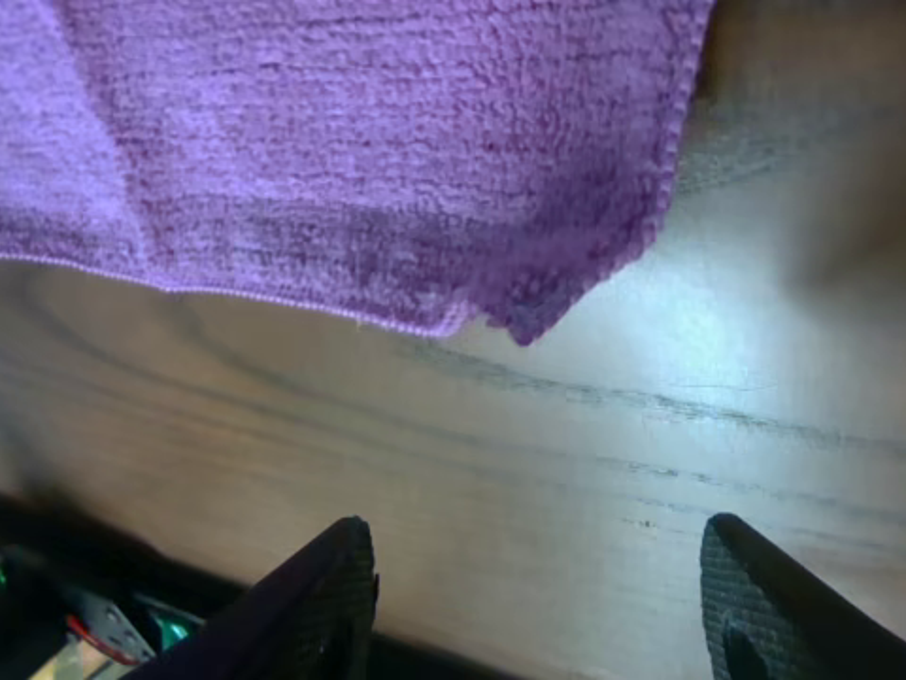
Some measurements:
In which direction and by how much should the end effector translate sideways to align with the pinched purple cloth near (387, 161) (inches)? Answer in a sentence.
I need to move sideways to line up with the pinched purple cloth, and the move is 1.2 in to the left.
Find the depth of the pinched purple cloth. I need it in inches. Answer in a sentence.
The depth of the pinched purple cloth is 5.0 in.
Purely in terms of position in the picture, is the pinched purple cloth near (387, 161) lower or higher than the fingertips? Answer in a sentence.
In the picture, the pinched purple cloth near (387, 161) appears higher than the fingertips.
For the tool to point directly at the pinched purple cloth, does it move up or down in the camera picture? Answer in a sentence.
The gripper, to aim squarely at the pinched purple cloth, must move in the image up.
